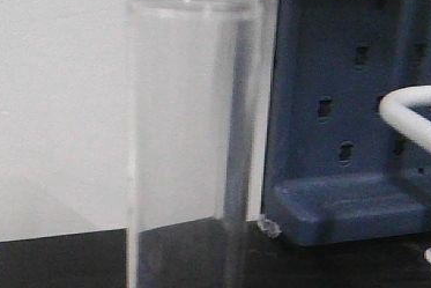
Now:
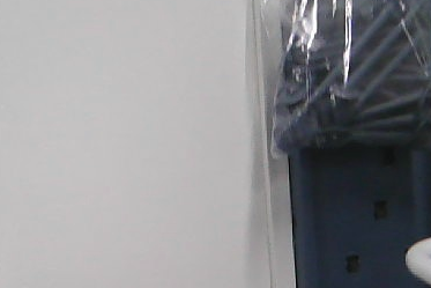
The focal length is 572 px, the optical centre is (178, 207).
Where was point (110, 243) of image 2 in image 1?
[85, 67]
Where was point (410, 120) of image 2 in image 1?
out of view
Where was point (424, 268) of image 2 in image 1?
[396, 116]
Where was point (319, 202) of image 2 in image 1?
[302, 43]
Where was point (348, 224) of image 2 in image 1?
[327, 68]
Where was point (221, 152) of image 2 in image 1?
out of view
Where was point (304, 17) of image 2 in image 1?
out of view
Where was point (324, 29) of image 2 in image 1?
out of view
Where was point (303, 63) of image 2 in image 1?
out of view
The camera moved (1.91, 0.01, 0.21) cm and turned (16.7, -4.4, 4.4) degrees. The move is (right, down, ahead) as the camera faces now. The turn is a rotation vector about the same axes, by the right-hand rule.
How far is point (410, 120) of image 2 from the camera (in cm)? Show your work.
In image 1: out of view, so can't triangulate
Estimated depth: about 55.8 cm
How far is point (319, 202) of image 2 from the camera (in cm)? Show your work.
In image 1: (302, 43)
Lens distortion: small
With the camera's turn undone = (302, 43) rotated by (-16.7, 4.4, -4.4) degrees = (336, 202)
Shift in x = 336 - 319 = 17 px
Pixels from centre = 336 - 178 = 158 px
Depth = (focal length * move right - pixels from centre * move ahead) / shift = (572 * 1.91 - 158 * 0.21) / 17 = (1092.52 - 33.18) / 17 = 1059.34 / 17 = 62.3 cm
